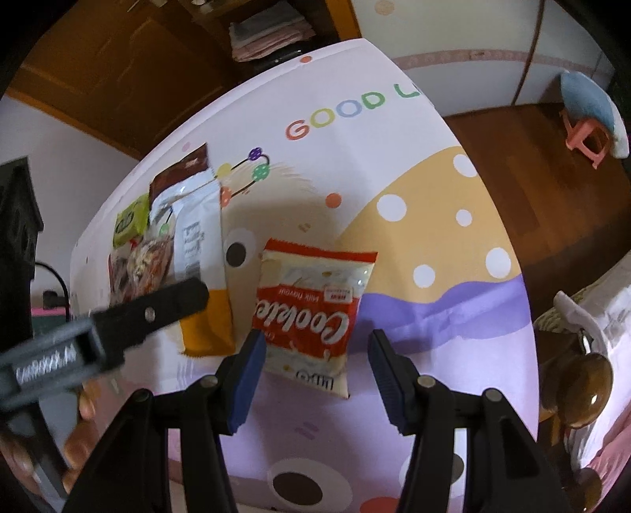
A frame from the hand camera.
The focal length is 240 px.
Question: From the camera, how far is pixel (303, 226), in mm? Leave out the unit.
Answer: 151

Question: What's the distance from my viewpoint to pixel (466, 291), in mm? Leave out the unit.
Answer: 116

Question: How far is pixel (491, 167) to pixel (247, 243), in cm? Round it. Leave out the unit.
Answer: 99

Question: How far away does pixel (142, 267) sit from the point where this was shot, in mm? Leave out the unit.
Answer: 162

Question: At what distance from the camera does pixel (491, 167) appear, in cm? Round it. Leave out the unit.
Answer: 70

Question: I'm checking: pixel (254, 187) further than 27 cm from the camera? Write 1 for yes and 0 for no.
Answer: 0

